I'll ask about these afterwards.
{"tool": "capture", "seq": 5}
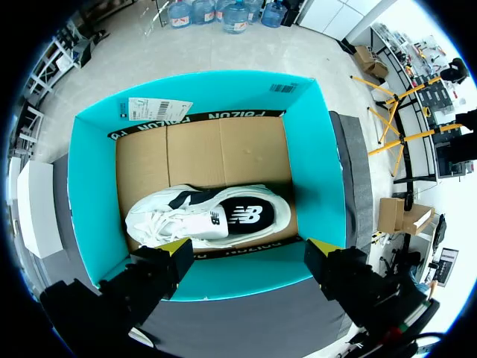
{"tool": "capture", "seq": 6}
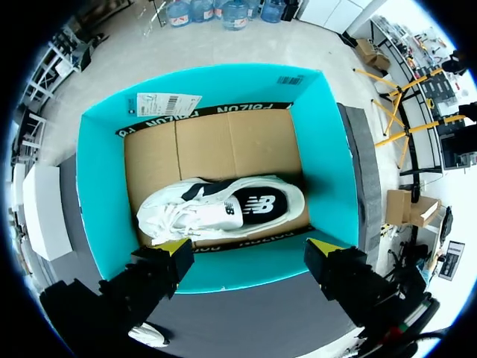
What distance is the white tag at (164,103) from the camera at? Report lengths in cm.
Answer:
The camera is separated from the white tag at (164,103) by 20.9 centimeters.
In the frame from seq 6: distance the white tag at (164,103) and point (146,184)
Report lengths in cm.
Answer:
The Euclidean distance from the white tag at (164,103) to point (146,184) measures 17.2 centimeters.
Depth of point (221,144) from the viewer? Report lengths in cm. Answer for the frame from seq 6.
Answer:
Seen from the camera, point (221,144) lies at a depth of 30.6 centimeters.
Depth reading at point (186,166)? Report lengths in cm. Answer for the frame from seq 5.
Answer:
Measured from the camera, point (186,166) is 29.4 centimeters away.
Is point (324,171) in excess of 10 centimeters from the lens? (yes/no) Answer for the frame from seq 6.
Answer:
Yes.
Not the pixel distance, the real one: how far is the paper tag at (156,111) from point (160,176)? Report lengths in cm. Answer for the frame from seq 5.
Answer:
Straight-line distance, the paper tag at (156,111) to point (160,176): 13.0 centimeters.
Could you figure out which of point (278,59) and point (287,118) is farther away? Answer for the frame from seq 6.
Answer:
Between point (278,59) and point (287,118), the object deeper in the scene is point (278,59).
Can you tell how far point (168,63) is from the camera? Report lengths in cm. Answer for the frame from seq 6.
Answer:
Point (168,63) has a depth from the camera of 100.4 centimeters.
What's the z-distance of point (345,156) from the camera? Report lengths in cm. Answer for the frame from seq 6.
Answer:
Point (345,156) is at a depth of 18.6 centimeters.
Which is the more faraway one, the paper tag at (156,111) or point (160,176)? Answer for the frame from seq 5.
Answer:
Of the paper tag at (156,111) and point (160,176), the one sitting further away is point (160,176).
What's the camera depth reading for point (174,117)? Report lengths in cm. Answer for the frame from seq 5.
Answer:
The distance between the lens and point (174,117) is 25.5 centimeters.
